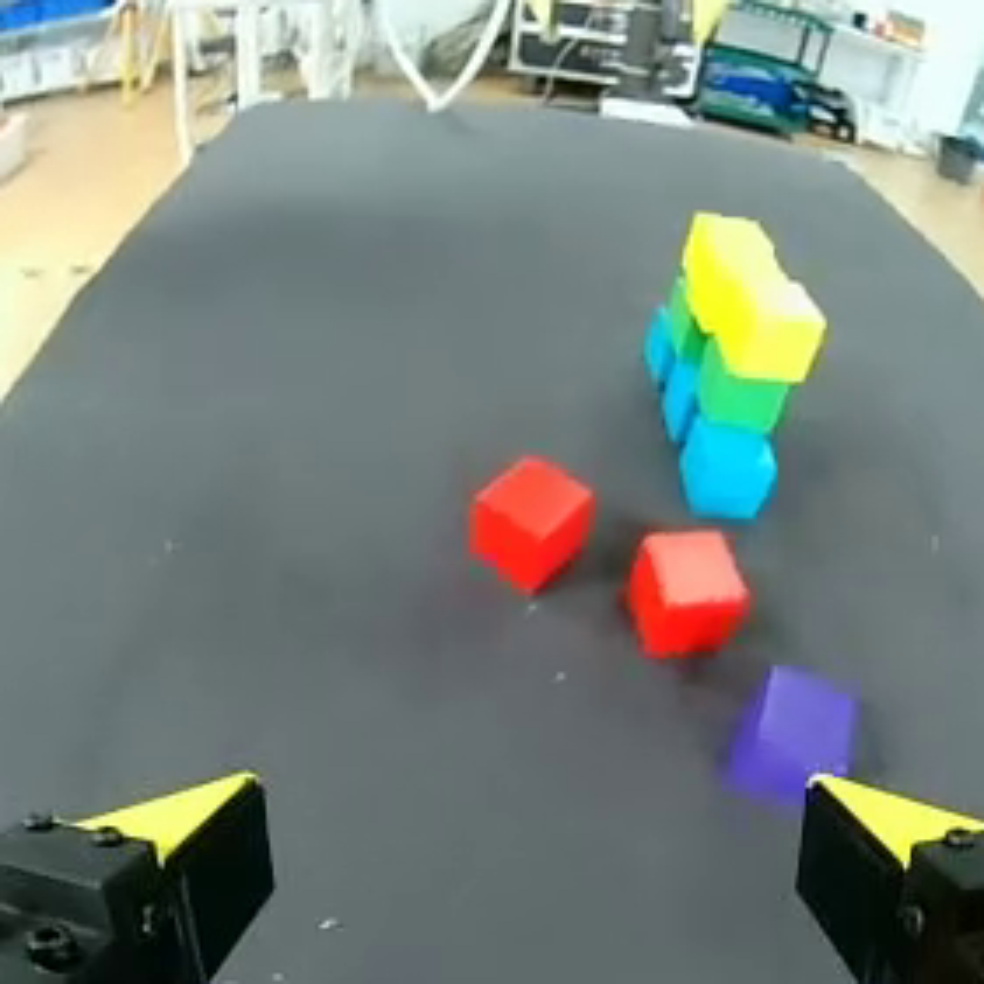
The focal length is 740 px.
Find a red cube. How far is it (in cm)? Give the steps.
Pixel: (527, 516)
Opposite edges: (490, 562), (574, 477)
Apparent size = sqrt((574 - 490)^2 + (562 - 477)^2) = 120 px
True size ≈ 4.2 cm
Depth = focal length * true size / apparent size = 740 * 4.2 / 120 = 25.9 cm
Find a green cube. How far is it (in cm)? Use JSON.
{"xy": [744, 404], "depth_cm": 28.5}
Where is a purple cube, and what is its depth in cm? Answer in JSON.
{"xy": [800, 726], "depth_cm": 20.5}
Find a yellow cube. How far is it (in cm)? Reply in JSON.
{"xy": [775, 327], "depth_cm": 26.1}
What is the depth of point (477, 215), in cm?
47.8
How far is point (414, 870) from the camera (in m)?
0.187
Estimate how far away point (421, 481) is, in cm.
29.2
